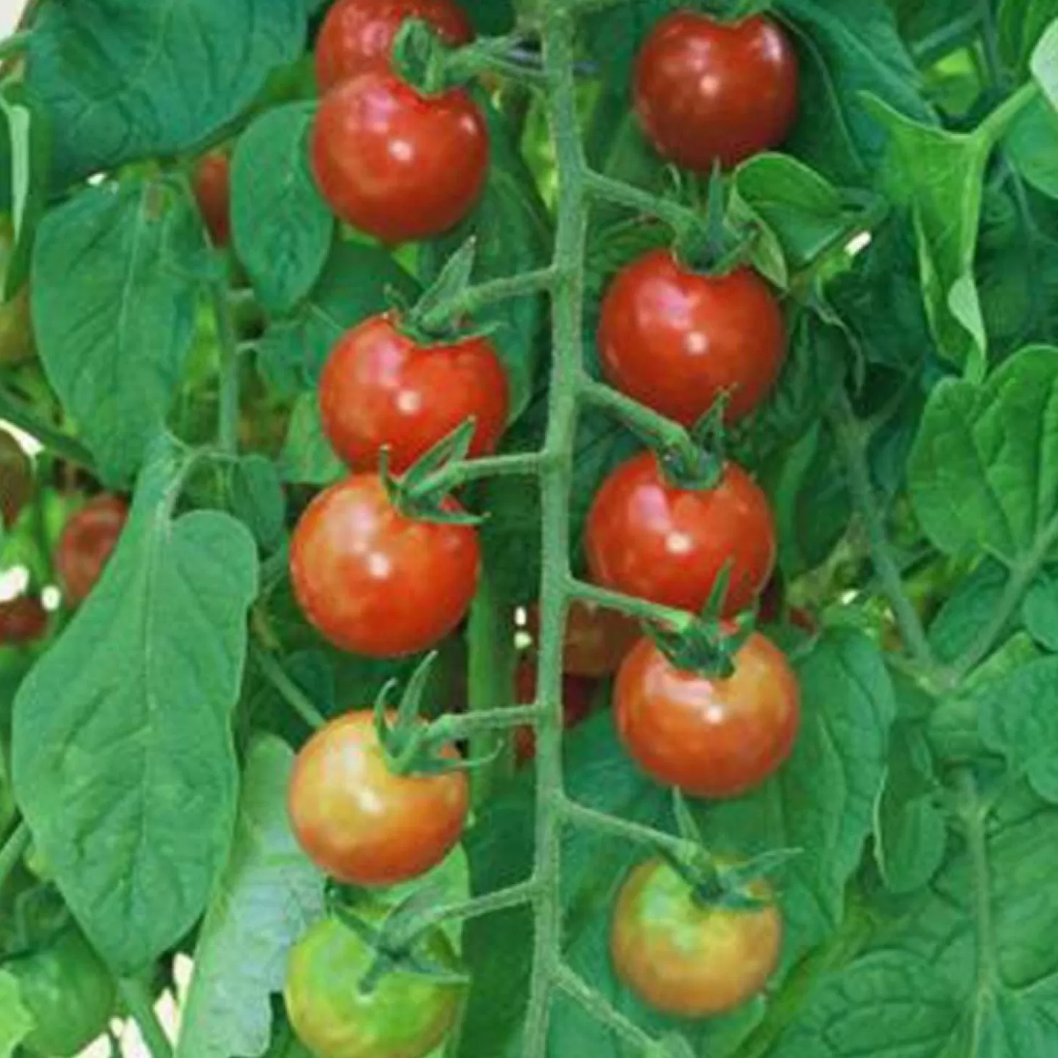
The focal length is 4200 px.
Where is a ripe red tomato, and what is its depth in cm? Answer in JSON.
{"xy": [381, 572], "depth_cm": 61.3}
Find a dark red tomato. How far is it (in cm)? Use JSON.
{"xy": [690, 338], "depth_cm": 62.8}
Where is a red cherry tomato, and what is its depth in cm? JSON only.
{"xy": [680, 536], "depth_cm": 61.6}
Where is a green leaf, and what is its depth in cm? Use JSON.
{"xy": [140, 725], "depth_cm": 64.2}
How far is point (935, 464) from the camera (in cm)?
64.4
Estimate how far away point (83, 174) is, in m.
0.675
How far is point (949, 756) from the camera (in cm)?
64.9
